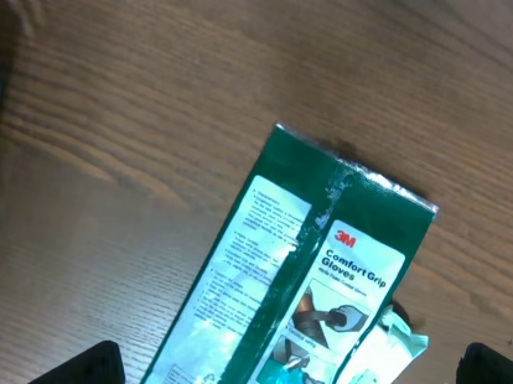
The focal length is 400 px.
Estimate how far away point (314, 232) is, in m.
0.300
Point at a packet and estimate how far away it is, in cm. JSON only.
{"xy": [325, 228], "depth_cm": 29.9}
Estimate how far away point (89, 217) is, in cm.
31.0
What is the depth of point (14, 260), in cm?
30.8
